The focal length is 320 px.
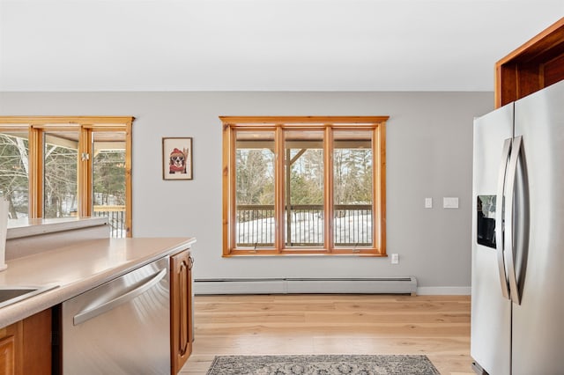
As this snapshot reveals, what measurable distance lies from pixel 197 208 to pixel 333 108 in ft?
6.62

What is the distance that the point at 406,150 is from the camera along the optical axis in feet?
12.4

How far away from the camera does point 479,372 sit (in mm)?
2006

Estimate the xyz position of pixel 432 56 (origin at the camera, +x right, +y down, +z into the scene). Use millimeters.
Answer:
(1369, -1193, 2898)

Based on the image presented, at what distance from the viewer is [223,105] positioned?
382cm

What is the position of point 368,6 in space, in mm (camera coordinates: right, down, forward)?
(580, -1210, 2125)

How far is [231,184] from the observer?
3.88m

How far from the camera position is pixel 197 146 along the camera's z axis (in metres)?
3.82

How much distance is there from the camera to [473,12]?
2188mm

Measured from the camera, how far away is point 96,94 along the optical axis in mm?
3803

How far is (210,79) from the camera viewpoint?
3449mm

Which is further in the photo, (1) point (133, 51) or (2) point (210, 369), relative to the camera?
(1) point (133, 51)

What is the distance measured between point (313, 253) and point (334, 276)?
36 cm

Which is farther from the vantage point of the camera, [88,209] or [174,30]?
[88,209]

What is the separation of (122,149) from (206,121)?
1124mm

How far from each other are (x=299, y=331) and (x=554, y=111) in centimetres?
237

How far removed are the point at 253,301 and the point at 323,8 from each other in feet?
9.55

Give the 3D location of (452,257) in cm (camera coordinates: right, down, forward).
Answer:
(202, 83, 378)

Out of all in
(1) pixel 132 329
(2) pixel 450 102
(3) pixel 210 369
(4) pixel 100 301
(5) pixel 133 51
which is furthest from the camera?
(2) pixel 450 102

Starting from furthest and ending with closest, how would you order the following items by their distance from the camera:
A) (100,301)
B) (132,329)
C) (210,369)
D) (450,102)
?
(450,102), (210,369), (132,329), (100,301)

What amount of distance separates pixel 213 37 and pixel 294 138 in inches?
66.9

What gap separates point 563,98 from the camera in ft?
4.62
